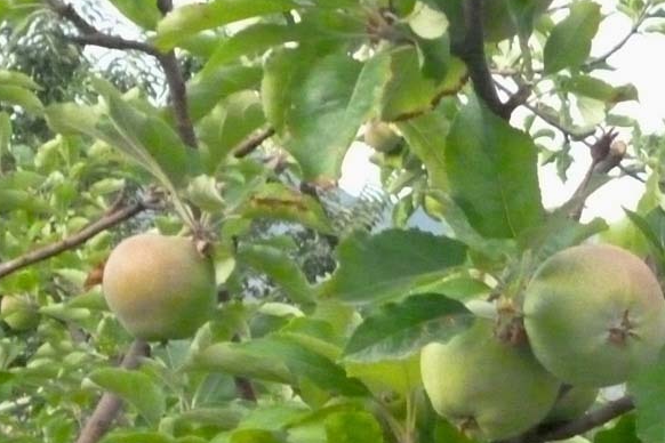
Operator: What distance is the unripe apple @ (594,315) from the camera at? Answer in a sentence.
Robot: From the viewpoint of this photo, the unripe apple @ (594,315) is 91.4 cm away.
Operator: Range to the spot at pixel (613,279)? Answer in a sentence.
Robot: Looking through the camera, the spot at pixel (613,279) is about 92.0 cm away.
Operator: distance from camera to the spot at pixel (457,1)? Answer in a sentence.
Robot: From where the picture was taken, the spot at pixel (457,1) is about 95.2 cm away.
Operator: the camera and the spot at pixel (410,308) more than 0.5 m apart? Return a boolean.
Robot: true
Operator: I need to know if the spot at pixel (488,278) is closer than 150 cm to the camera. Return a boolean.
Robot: true
